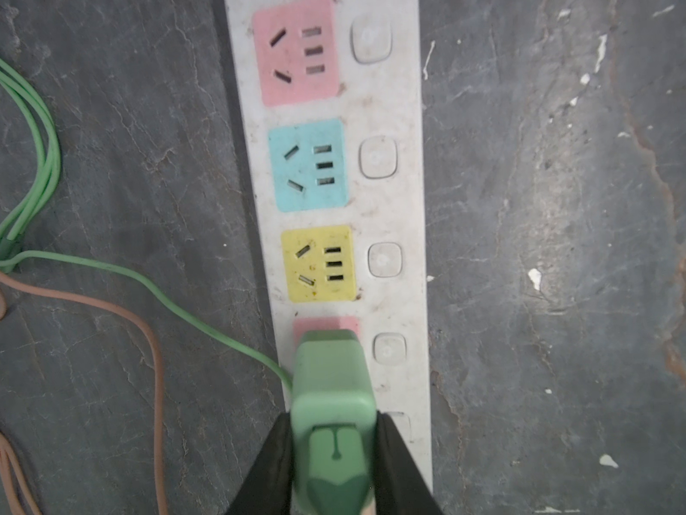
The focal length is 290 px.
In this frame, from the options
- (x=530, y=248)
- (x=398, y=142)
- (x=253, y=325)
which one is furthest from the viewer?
(x=253, y=325)

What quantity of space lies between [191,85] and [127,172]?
6.4cm

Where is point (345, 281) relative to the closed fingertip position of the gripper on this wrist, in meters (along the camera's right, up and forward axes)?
(0.004, 0.041, 0.043)

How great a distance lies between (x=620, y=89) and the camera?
0.134 metres

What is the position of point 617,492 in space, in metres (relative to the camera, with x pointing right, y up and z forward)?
(0.165, -0.133, 0.176)

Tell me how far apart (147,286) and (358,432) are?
0.565 feet

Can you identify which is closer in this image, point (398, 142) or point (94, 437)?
point (398, 142)

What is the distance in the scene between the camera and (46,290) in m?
0.196

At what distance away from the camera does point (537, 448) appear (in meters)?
0.176

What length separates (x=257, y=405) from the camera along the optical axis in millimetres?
195

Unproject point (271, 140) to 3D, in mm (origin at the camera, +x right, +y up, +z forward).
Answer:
(-32, 48, 127)

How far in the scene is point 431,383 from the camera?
0.176m

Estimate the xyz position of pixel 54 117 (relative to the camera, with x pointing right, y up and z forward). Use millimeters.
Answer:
(-174, 78, 169)

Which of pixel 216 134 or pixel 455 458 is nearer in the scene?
pixel 216 134

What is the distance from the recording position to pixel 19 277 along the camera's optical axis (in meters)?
0.197

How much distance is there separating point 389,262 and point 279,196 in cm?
5.8

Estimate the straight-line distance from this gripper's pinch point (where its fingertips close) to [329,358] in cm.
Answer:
2.0

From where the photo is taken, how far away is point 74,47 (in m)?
0.159

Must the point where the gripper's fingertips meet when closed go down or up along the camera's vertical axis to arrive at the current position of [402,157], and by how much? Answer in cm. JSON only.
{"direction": "up", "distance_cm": 9.1}

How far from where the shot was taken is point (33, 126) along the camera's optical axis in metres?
0.168

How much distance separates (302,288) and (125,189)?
0.425 feet

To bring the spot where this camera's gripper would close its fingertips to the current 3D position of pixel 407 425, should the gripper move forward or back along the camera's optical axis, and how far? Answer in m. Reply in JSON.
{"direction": "forward", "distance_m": 0.055}

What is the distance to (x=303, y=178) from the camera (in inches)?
5.07

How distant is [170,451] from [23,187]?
0.653 feet

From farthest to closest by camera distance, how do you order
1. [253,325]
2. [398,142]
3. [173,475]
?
1. [173,475]
2. [253,325]
3. [398,142]

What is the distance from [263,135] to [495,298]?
0.143 metres
